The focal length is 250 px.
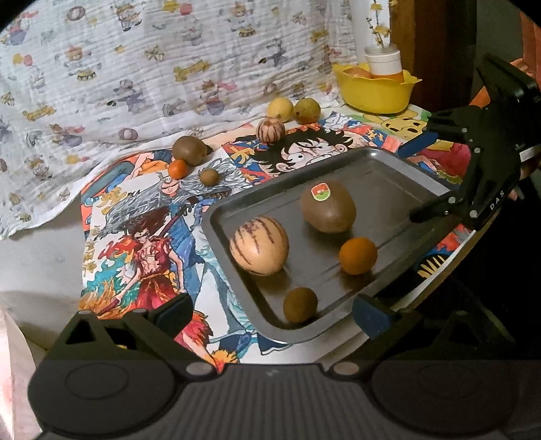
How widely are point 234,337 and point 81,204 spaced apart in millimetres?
375

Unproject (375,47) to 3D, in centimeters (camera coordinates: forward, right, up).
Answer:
(41.5, 23.2, 42.4)

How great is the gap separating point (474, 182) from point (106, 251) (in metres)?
0.404

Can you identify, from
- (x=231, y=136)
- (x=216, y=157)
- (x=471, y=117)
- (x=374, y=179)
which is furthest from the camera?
(x=231, y=136)

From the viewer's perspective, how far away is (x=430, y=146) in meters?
0.385

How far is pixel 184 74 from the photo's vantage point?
1.232 feet

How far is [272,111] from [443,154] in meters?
0.349

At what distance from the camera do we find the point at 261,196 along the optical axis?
1.058 ft

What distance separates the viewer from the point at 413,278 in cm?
21.7

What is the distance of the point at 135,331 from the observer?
0.238ft

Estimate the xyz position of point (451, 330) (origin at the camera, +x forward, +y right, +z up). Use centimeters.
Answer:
(6.7, 6.3, -3.4)

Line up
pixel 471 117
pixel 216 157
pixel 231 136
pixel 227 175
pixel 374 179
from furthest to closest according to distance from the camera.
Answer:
pixel 231 136 → pixel 216 157 → pixel 227 175 → pixel 374 179 → pixel 471 117

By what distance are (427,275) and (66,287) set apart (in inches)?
32.41

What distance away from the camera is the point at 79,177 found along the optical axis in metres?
0.386

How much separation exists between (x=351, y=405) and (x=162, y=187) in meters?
0.398

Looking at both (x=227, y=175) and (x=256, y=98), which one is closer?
(x=227, y=175)

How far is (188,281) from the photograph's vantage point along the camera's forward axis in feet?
0.797

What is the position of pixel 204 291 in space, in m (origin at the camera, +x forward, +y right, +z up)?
(0.235, -0.067, -0.056)

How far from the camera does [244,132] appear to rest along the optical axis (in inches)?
18.96

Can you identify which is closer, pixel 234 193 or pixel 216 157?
pixel 234 193

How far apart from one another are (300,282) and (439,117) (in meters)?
0.256

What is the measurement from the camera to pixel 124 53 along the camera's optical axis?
0.291 m

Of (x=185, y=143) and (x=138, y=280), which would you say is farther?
(x=185, y=143)
